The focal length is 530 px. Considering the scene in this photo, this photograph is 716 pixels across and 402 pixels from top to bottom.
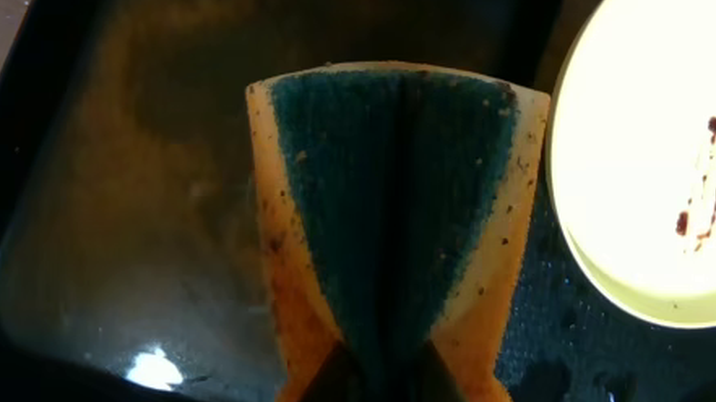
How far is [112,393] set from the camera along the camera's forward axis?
0.232 metres

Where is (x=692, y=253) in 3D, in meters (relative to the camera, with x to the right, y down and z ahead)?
(0.166, 0.026, 0.254)

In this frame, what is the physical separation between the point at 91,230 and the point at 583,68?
221mm

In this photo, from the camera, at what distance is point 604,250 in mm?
242

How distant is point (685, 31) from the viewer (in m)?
0.227

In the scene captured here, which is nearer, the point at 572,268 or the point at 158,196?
the point at 158,196

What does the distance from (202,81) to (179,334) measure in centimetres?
11.1

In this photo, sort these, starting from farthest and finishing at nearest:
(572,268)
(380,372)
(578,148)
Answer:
1. (572,268)
2. (578,148)
3. (380,372)

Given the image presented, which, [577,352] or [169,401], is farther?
[577,352]

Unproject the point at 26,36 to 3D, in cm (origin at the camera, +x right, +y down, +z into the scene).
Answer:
(-11.8, -5.9, 19.1)

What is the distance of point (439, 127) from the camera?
81 millimetres

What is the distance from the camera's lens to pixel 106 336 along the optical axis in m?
0.233

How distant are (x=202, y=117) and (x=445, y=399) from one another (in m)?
0.193

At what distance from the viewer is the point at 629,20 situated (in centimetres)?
22.0

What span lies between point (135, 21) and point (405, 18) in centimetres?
11.9

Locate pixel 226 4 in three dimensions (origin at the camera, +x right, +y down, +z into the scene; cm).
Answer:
(-5.8, -8.8, 23.3)

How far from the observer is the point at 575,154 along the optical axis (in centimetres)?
22.8

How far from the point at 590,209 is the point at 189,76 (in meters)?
0.190

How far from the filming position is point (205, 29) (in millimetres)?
232

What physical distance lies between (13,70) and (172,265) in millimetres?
96

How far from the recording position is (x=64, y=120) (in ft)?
0.741

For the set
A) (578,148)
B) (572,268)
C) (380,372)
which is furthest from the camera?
(572,268)

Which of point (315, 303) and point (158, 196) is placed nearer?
point (315, 303)
